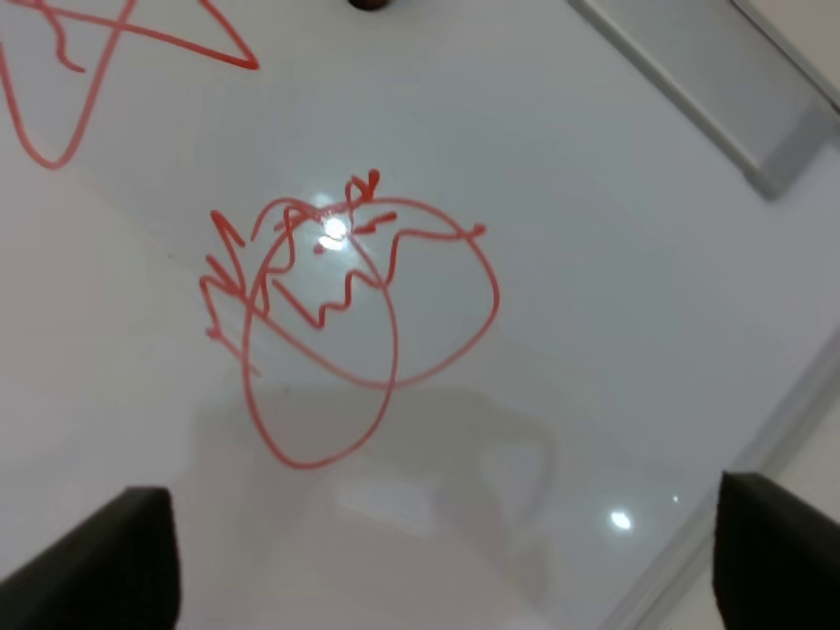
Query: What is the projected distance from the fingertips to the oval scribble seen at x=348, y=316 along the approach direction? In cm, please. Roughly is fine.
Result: about 18 cm
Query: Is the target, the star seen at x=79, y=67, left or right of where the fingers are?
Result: left
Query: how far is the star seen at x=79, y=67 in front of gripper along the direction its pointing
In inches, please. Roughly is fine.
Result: about 8 in
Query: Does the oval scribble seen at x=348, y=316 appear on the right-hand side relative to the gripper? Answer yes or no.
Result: no
